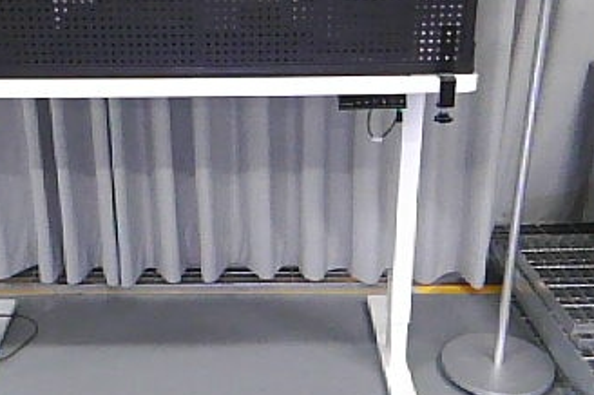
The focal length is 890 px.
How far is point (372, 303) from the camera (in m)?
2.495
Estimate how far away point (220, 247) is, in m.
2.546
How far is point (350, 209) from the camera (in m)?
2.558
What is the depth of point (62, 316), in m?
2.480
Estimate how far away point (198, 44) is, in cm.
160.7
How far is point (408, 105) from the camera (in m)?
1.899
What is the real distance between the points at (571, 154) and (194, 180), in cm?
111.2
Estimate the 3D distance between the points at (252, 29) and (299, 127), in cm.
86.5
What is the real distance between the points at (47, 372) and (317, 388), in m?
0.679
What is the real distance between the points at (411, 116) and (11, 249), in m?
1.299
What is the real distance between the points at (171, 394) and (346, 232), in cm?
75.1
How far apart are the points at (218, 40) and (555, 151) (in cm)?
138.3
